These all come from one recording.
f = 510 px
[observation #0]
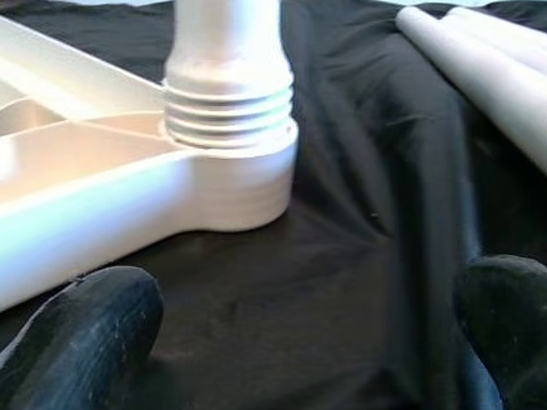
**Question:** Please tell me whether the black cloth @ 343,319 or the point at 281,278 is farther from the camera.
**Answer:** The point at 281,278

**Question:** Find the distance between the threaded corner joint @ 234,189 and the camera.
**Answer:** 184 mm

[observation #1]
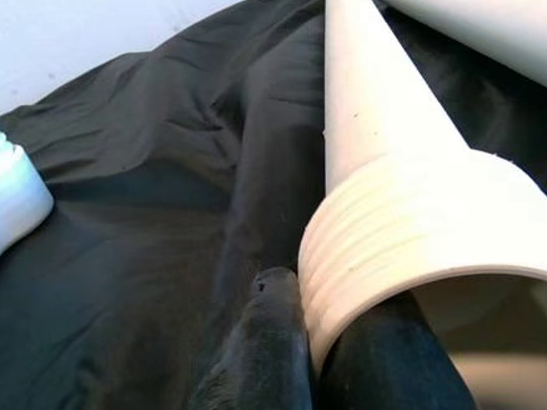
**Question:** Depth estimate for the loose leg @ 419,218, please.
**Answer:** 69 mm

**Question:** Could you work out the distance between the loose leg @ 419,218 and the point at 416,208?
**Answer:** 2 mm

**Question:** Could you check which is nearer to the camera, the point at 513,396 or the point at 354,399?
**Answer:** The point at 354,399

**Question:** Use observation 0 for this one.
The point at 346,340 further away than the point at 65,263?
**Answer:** No

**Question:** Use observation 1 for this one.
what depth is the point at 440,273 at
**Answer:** 62 mm

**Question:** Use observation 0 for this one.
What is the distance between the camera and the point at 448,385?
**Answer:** 112 mm

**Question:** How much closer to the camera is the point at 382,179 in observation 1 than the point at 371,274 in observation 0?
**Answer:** 79 mm

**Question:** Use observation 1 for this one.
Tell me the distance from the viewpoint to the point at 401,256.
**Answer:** 66 mm

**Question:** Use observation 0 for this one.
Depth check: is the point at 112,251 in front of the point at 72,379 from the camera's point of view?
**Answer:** No

